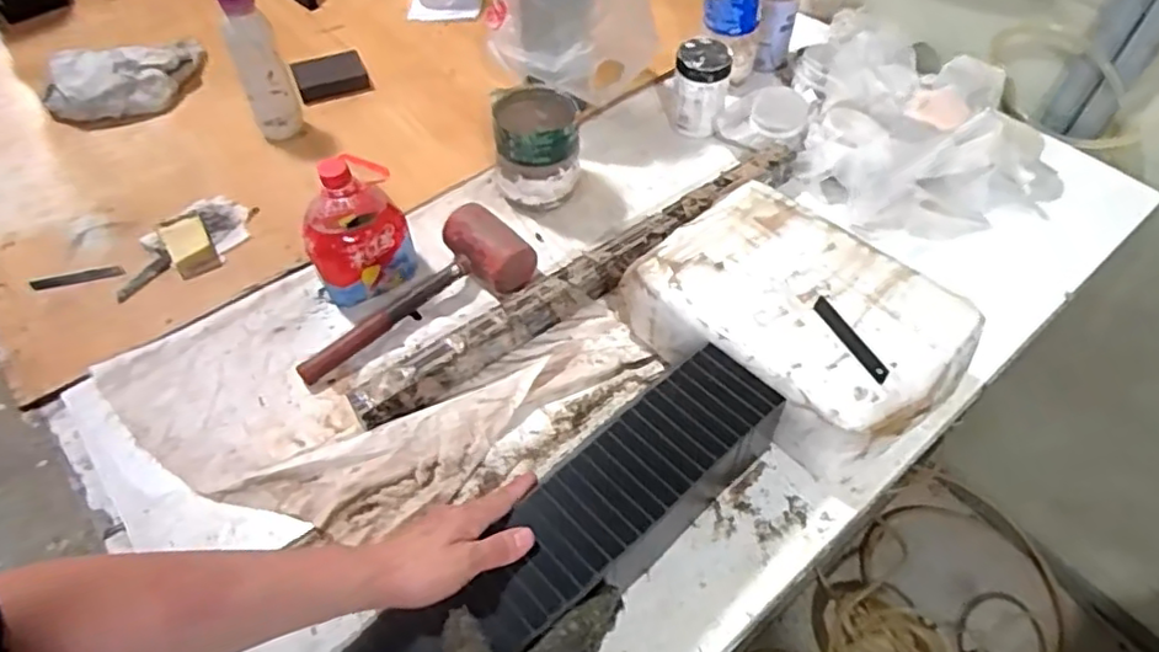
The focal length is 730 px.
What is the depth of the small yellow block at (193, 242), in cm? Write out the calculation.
Opposite edges: (176, 218), (203, 274)
Actual size ~ 7.1 cm
Size in pixels = sqrt((203 - 176)**2 + (274 - 218)**2) = 62 px
Depth = focal length * actual size / size in pixels = 730 * 7.1 / 62 = 83.6 cm
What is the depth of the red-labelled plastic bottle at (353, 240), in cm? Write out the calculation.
Opposite edges: (324, 159), (378, 296)
Actual size ~ 15.9 cm
Size in pixels = sqrt((378 - 324)**2 + (296 - 159)**2) = 147 px
Depth = focal length * actual size / size in pixels = 730 * 15.9 / 147 = 79.0 cm
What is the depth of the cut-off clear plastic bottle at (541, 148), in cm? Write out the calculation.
Opposite edges: (535, 85), (535, 210)
Actual size ~ 15.2 cm
Size in pixels = 210 - 85 = 125 px
Depth = focal length * actual size / size in pixels = 730 * 15.2 / 125 = 88.8 cm
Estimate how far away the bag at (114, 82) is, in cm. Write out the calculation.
Opposite edges: (47, 80), (201, 68)
Actual size ~ 21.3 cm
Size in pixels = sqrt((201 - 47)**2 + (80 - 68)**2) = 154 px
Depth = focal length * actual size / size in pixels = 730 * 21.3 / 154 = 101.0 cm
